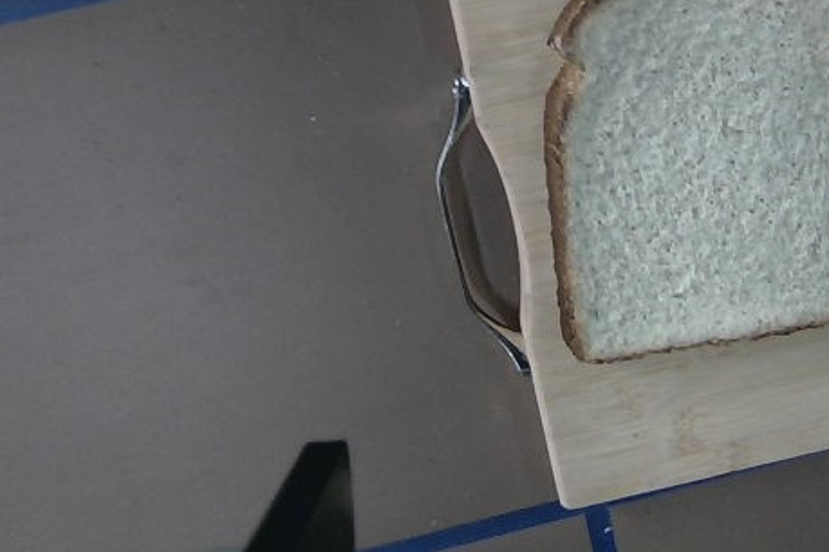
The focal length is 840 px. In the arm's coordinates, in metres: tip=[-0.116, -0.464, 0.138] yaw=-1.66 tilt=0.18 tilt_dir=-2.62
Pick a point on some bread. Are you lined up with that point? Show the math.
Bread: pixel (705, 130)
Where the gripper would land: (532, 225)
Error right in the picture ≈ 0.054 m
Error up in the picture ≈ 0.034 m
Picture right, in the arm's axes = (cos(yaw), sin(yaw)) = (cos(-1.66), sin(-1.66)) = (-0.089, -0.996)
Picture up, in the arm's axes = (-sin(yaw), cos(yaw)) = (0.996, -0.089)
Move = error right × picture right + error up × picture up = 0.054 × (-0.089, -0.996) + 0.034 × (0.996, -0.089) = (0.029, -0.057) m
Target = tip + move = (-0.116, -0.464) + (0.029, -0.057) = (-0.087, -0.521) m
Length of the move = √(0.029² + (-0.057)²) = 0.064 m
Lined up (within 0.02 m)? 0.064 ≥ 0.02, so no
